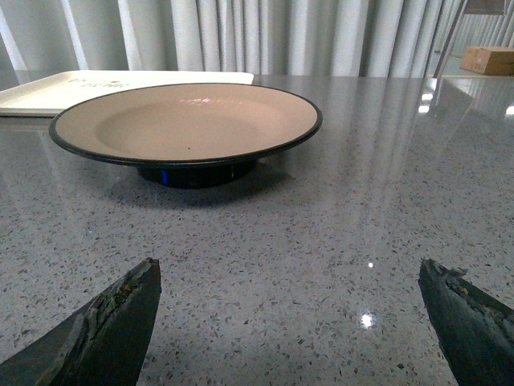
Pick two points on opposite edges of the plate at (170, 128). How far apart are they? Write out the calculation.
Actual size ~ 18.9 cm
Opposite edges: (50, 134), (312, 134)
Size in pixels = 312 - 50 = 262 px
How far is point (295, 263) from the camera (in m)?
0.183
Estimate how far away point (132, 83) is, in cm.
59.8
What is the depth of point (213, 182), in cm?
26.6
